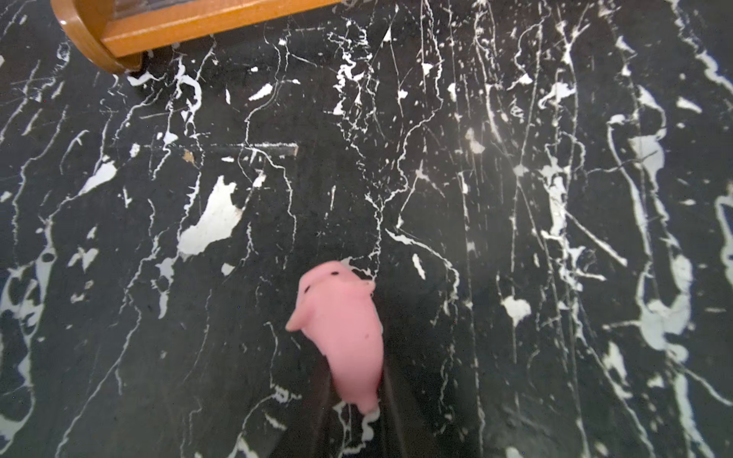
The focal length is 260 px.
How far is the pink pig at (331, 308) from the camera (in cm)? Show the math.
Physical span ≈ 4.3 cm
Edges: (304, 274), (381, 370)
Span in the image = √((381 − 304)² + (370 − 274)²) = 123 px
Depth = focal length × physical span ÷ span in the image = 260 × 4.3 ÷ 123 = 9.1 cm
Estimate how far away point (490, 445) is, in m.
0.097
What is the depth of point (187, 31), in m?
0.139
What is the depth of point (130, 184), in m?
0.135
